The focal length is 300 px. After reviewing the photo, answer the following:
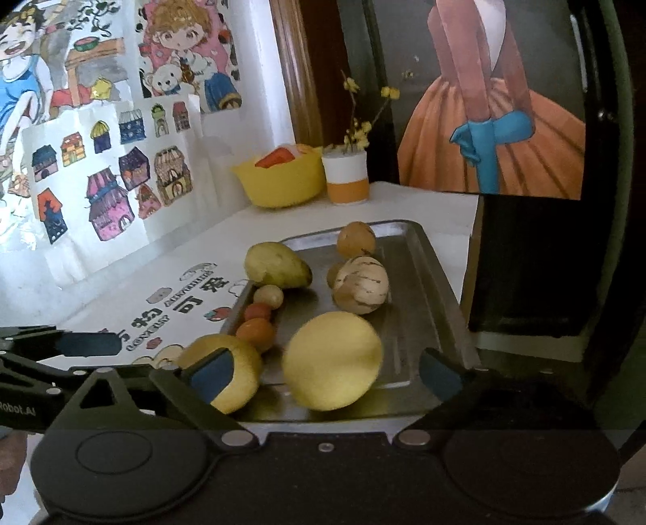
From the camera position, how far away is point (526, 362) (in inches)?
33.84

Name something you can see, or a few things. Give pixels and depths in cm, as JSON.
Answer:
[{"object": "lemon", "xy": [332, 360], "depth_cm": 11.8}]

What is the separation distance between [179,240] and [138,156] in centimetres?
18.2

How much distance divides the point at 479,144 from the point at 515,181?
0.152 metres

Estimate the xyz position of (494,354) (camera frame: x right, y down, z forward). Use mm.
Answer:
(596, 269, 929)

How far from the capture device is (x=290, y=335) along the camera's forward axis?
10.17 inches

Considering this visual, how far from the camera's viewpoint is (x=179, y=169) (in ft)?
1.609

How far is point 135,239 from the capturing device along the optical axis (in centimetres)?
43.1

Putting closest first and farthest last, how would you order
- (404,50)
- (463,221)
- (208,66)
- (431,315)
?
(431,315) → (463,221) → (208,66) → (404,50)

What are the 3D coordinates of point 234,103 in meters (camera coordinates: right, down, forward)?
(-0.209, -0.396, 0.577)

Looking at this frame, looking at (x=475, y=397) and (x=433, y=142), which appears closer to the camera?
(x=475, y=397)

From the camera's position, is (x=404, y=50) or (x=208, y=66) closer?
(x=208, y=66)

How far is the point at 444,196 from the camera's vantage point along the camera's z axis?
0.523 meters

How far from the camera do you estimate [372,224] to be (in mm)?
396

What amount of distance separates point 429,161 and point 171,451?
89.6 cm

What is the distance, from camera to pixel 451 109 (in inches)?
26.90

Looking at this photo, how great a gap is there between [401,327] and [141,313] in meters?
0.312

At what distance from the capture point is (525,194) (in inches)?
28.58
